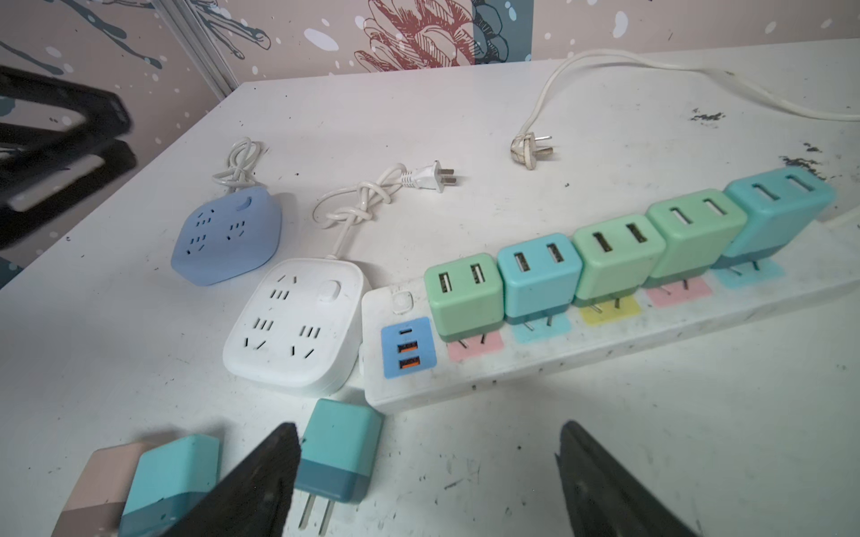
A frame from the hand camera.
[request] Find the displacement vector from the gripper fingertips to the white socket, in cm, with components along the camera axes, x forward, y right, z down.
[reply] (12.8, -9.5, -0.7)
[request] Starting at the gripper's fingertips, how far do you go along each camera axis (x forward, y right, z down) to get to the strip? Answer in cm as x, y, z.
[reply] (8.2, 5.0, 0.6)
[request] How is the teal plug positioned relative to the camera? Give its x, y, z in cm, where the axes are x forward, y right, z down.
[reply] (17.4, -5.3, 9.9)
